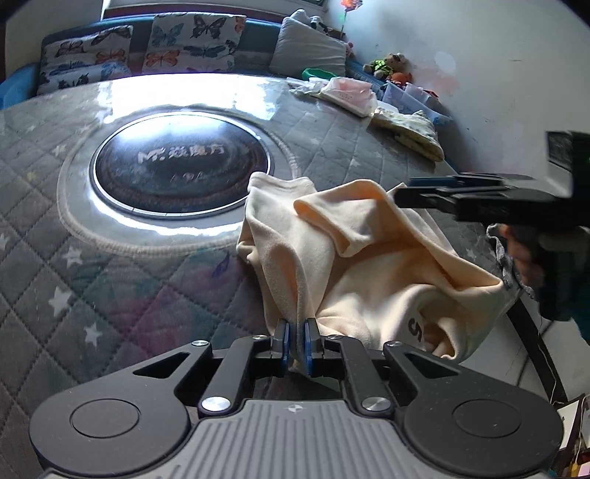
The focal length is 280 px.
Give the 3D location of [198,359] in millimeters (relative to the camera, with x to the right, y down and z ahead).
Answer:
(-32, 34, 82)

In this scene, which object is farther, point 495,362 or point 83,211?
point 495,362

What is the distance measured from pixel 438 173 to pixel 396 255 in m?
0.410

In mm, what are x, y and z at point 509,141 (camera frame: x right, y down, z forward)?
(1234, -673, 1120)

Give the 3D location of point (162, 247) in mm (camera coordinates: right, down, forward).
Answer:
(-112, -9, 209)

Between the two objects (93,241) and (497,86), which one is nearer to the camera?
(93,241)

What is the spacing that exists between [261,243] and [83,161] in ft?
0.887

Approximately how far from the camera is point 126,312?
0.170 meters

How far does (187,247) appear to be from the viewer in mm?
218

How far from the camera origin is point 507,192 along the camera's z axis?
159 mm

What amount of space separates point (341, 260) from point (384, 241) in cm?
4.5

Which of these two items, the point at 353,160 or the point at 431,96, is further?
the point at 431,96

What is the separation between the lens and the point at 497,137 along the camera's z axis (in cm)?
117.6

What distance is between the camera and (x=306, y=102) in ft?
1.693

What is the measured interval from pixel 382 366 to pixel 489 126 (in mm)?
1786

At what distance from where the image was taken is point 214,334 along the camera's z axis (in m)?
0.184

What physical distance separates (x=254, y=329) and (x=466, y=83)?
1.899m

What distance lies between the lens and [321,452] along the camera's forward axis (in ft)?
0.146

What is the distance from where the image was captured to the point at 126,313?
0.170 m

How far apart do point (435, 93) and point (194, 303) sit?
1973 mm

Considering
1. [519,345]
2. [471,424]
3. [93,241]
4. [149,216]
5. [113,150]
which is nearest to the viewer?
[471,424]

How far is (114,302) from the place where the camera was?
0.170 m

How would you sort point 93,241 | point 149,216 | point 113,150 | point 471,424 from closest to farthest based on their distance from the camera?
1. point 471,424
2. point 93,241
3. point 149,216
4. point 113,150
